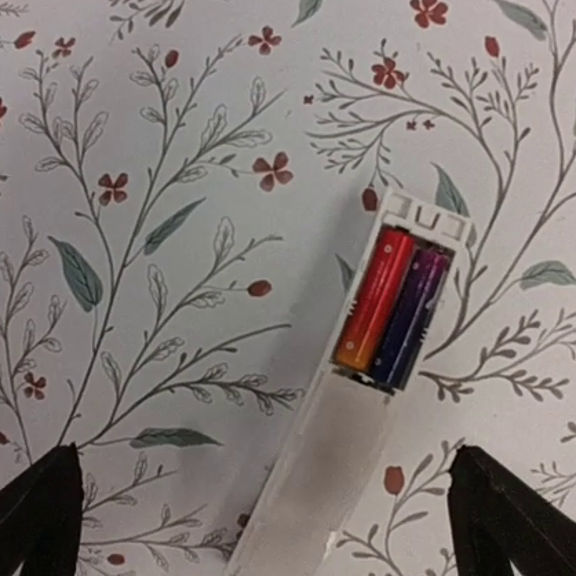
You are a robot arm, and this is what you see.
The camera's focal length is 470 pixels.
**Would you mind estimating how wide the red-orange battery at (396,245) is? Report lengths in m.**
0.011 metres

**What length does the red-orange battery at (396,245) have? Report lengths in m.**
0.044 metres

